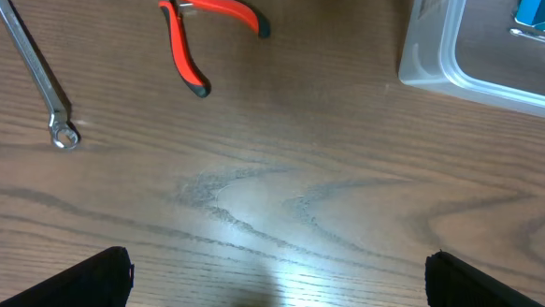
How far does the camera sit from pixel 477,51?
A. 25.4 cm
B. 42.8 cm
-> A
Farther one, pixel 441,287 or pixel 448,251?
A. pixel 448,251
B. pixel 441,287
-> A
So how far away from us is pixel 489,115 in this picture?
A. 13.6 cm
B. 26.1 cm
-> B
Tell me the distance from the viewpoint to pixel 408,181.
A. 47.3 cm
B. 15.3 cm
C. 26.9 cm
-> C
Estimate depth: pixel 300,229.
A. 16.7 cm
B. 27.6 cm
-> B
